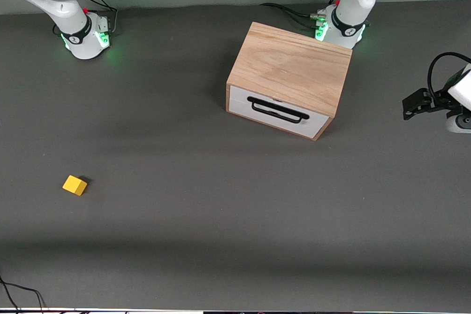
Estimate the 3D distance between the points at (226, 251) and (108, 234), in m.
0.40
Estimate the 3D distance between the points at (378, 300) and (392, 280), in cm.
7.5
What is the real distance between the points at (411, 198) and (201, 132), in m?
0.74
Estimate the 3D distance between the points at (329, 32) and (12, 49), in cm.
130.7
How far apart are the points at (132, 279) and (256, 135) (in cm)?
64.0
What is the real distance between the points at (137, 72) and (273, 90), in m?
0.58
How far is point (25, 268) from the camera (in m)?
0.99
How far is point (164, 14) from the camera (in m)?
1.33
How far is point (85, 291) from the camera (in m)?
0.96
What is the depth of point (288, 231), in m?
1.00
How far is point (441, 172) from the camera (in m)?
1.04
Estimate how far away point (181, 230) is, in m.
1.02
